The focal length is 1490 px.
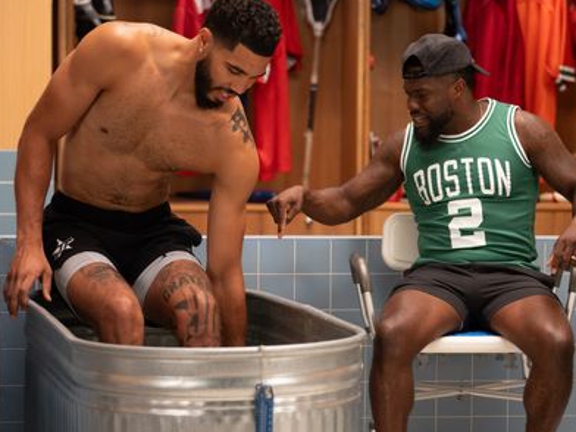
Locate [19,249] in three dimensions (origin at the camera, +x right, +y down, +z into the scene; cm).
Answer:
(-63, 8, 352)

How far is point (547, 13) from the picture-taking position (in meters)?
6.56

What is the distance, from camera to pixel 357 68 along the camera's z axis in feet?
20.6

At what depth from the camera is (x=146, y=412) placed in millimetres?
3009

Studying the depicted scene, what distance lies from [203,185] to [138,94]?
3292 mm

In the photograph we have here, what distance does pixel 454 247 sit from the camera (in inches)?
158

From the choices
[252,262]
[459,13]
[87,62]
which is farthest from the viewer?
[459,13]

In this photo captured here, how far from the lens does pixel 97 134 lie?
3.66 m

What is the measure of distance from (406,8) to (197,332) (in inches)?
146

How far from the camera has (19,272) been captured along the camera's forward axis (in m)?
3.45

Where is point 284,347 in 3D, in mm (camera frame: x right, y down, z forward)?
(-7, 265, 3001)

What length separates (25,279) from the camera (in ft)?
11.3

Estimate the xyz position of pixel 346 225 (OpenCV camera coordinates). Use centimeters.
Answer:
(25, 4, 634)

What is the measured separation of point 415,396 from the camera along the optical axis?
3.76m

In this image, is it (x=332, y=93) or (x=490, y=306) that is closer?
(x=490, y=306)

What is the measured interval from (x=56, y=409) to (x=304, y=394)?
0.65 m

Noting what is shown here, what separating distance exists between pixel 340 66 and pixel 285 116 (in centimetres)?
50

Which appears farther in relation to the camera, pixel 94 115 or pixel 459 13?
pixel 459 13

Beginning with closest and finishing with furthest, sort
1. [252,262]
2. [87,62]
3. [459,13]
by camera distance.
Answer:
[87,62]
[252,262]
[459,13]

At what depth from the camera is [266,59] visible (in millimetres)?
3399

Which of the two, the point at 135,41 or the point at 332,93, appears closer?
the point at 135,41

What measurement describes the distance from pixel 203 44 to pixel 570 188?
3.72ft

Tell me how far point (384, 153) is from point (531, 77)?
2553 millimetres
